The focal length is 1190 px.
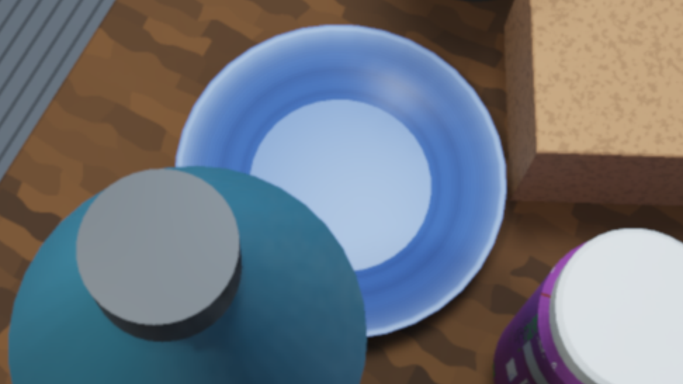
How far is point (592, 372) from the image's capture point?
0.41m

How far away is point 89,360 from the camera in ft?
0.83

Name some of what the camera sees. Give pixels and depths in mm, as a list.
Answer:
- plate (364, 156): 558 mm
- bottle (190, 341): 235 mm
- jar (610, 339): 409 mm
- box (638, 86): 507 mm

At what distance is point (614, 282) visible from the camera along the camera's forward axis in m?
0.42

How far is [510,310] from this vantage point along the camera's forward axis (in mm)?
541

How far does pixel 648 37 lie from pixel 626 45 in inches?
0.44

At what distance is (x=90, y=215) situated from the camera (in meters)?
0.22

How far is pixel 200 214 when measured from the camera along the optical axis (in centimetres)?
22.5

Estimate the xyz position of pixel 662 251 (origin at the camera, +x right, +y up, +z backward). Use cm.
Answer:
(11.4, -2.1, -42.0)

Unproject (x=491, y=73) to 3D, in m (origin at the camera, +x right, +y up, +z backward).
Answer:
(0.073, 0.058, -0.579)

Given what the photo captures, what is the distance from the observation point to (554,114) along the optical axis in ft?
1.64

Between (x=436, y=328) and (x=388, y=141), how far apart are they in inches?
3.58

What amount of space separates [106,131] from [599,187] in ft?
0.76

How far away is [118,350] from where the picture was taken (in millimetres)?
245
